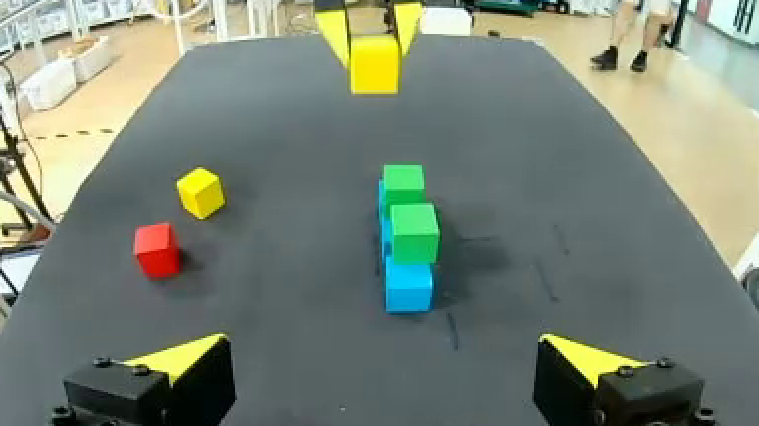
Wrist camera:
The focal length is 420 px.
Find the true width of the yellow cube at (375, 54). Roughly 3.1 centimetres.
What's the camera depth reading for the red cube at (154, 239)? Roughly 29.5 centimetres.
If I'm looking through this camera, how far away is the green cube at (415, 227)? Roughly 27.6 centimetres.
